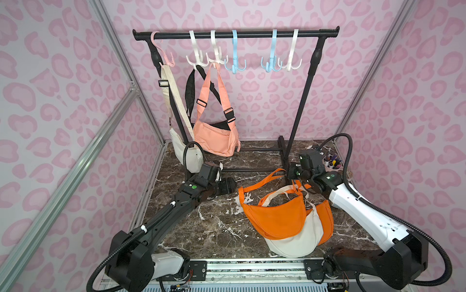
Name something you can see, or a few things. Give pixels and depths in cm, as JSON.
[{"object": "pink plastic hook", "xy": [172, 64], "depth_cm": 65.8}]
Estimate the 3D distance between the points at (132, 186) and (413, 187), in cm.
128.9
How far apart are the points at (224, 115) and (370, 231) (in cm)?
63.7
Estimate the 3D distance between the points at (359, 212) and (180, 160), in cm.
86.5
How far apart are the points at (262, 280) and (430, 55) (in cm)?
104.9
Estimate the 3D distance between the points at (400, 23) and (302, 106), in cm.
49.4
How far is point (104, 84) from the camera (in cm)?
75.5
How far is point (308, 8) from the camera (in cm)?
73.7
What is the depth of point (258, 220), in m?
0.805
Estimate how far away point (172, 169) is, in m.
1.087
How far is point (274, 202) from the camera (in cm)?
93.9
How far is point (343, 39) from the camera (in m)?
0.816
